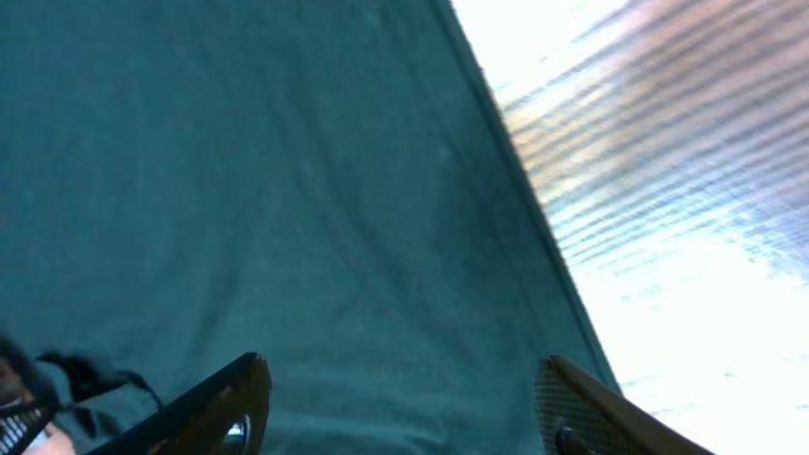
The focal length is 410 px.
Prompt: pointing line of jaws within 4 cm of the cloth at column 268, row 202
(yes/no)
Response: no

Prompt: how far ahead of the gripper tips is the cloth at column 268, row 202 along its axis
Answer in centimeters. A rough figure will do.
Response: I'd say 13 cm.

